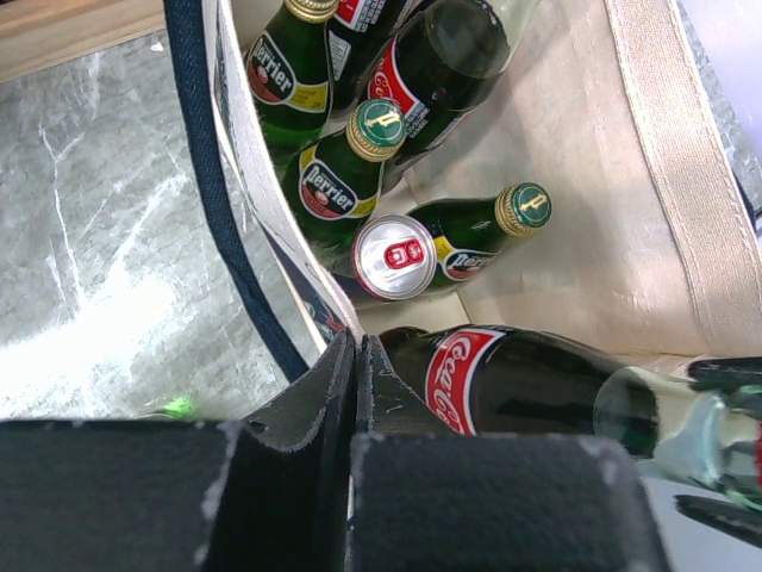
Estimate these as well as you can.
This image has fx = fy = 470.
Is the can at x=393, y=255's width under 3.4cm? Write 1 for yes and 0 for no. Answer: 0
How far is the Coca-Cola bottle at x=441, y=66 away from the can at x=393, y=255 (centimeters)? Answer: Approximately 10.4cm
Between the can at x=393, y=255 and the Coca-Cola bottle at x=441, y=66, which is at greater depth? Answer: The can
